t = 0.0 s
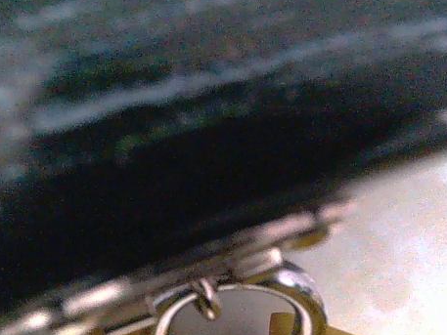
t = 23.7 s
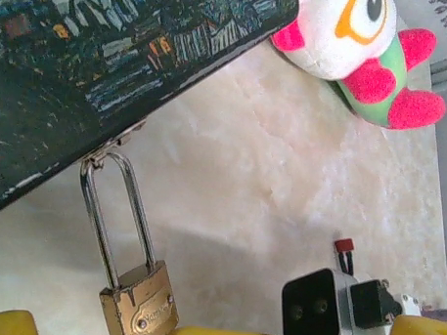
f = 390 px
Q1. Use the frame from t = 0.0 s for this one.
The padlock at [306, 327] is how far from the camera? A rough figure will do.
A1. 6cm

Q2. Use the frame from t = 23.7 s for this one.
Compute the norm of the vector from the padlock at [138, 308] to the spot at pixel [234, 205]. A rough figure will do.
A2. 13cm

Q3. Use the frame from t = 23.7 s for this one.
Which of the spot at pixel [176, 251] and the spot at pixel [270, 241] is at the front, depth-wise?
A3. the spot at pixel [176, 251]

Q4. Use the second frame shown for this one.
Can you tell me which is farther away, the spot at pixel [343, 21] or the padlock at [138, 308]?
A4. the spot at pixel [343, 21]

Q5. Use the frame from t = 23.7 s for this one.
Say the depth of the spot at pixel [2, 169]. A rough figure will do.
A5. 8cm

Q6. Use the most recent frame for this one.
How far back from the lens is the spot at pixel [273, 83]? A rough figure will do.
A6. 31cm

